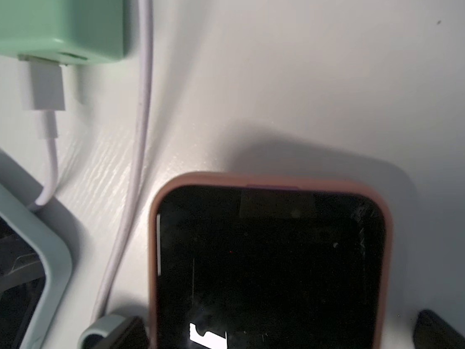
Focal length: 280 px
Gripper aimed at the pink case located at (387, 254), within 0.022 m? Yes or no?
no
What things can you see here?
A dark-screened device in a pink case, part of another device with a pale frame, a green block with a white cable plugged in, and another pale cord lie on a white surface.
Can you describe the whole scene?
The view looks down at a white surface with a few electronic-looking items on it, lit so that soft shadows fall around them. The most prominent item has a shiny dark face with some reflections, while others are cut off at the left side. Dark gripper tips show near the bottom of the view.
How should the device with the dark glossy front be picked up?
Grip it gently by its side edges.
